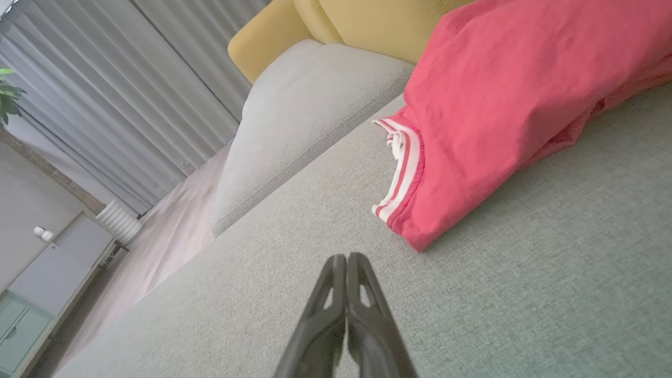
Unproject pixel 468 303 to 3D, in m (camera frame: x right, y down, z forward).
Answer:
(0.070, 0.060, 0.171)

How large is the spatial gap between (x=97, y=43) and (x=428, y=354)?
4207mm

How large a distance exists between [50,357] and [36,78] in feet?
8.786

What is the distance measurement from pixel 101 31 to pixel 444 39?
13.235ft

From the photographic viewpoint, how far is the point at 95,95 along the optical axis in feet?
11.654

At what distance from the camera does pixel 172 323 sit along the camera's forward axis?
349 millimetres

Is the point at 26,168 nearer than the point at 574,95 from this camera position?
No

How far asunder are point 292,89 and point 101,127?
11.406 feet

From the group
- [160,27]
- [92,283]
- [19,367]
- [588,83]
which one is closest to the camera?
[588,83]

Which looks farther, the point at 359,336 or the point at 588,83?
the point at 588,83

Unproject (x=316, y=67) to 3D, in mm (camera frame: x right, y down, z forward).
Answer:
(-59, -377, 1133)

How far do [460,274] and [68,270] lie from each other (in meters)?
3.069

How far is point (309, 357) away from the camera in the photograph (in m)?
0.066

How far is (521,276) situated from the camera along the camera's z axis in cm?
16.6

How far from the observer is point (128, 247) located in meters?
3.166

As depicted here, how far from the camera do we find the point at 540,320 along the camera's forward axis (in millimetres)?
147

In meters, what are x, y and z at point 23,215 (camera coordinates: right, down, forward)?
(-2.564, 0.216, 2.772)

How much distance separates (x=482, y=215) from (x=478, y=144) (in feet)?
0.143

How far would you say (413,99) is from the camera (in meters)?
0.295

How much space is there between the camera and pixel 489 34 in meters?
0.242

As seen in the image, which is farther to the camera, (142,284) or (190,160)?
(190,160)

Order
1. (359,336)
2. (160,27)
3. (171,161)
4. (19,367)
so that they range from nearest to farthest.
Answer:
(359,336)
(19,367)
(160,27)
(171,161)

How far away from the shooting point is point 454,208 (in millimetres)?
199
